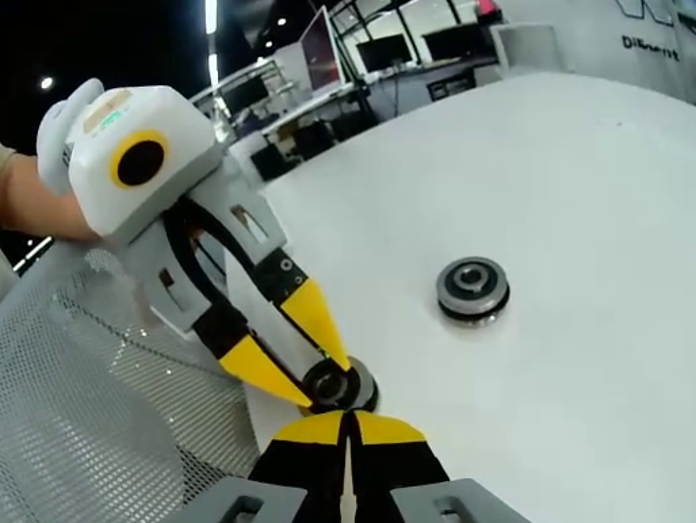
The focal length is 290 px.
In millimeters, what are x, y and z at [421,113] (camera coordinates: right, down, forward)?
(174, -353, 602)

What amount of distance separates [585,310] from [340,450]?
15.0 cm

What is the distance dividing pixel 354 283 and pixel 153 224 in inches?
5.88

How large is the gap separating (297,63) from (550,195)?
484.7 cm

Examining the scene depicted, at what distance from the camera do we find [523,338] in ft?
0.429

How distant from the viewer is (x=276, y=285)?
133 millimetres

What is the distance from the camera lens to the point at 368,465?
0.065 metres

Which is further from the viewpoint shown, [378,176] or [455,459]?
[378,176]

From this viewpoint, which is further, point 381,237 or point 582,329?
point 381,237

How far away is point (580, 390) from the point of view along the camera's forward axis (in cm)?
9.3

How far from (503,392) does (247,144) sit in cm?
357.7

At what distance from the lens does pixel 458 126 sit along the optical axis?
0.432 meters

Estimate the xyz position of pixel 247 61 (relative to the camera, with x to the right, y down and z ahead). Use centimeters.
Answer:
(-165.7, -331.7, 370.1)

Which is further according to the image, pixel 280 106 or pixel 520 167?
pixel 280 106

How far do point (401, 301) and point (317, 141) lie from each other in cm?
322.9

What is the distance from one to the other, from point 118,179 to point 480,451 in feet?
0.609

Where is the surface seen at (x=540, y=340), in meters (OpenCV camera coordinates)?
(0.103, 0.042, 0.124)

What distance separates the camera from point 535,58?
1.094 metres

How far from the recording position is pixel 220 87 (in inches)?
148.46

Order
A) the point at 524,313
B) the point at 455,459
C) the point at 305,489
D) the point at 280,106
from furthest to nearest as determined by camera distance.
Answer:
1. the point at 280,106
2. the point at 524,313
3. the point at 455,459
4. the point at 305,489

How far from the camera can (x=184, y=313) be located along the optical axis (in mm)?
121

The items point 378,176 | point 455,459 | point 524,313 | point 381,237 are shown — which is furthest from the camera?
point 378,176

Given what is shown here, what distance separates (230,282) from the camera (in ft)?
1.007
